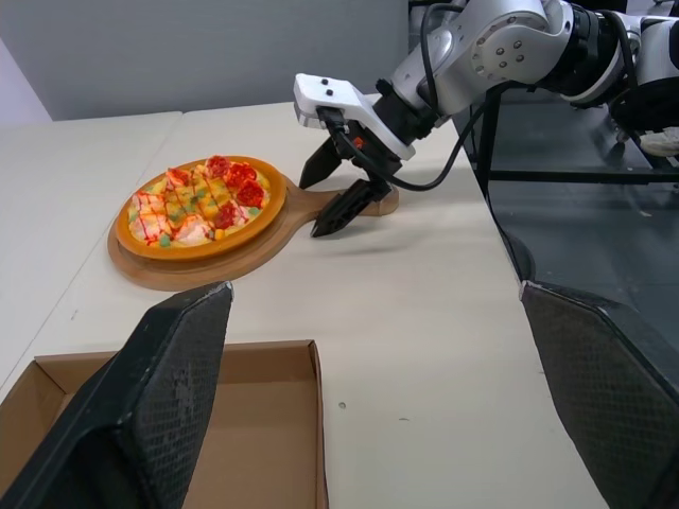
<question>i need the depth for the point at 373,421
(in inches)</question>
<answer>I'd estimate 10.3 in.</answer>
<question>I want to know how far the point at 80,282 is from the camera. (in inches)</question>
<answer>It's 15.1 in away.</answer>
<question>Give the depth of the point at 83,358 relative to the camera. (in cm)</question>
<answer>Approximately 27.9 cm.</answer>
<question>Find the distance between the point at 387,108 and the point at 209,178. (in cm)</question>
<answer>Roughly 20.7 cm.</answer>
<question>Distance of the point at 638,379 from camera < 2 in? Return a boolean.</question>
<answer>False</answer>
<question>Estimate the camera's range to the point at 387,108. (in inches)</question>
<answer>13.7 in.</answer>
